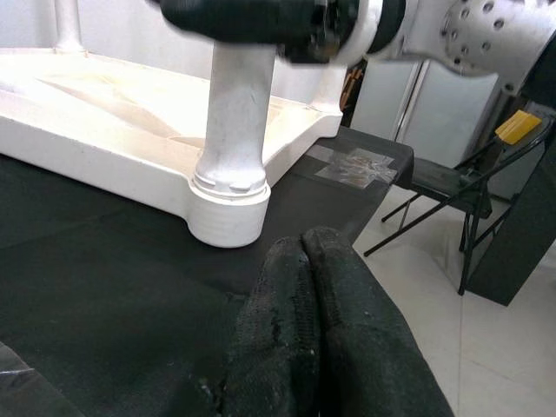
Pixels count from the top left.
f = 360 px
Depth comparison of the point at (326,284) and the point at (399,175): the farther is the point at (399,175).
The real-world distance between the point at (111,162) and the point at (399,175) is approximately 365 mm.
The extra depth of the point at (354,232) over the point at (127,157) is 47 mm.
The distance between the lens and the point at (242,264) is 243 mm.
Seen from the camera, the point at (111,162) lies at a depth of 279 mm.
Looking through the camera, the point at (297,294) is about 69 mm away.
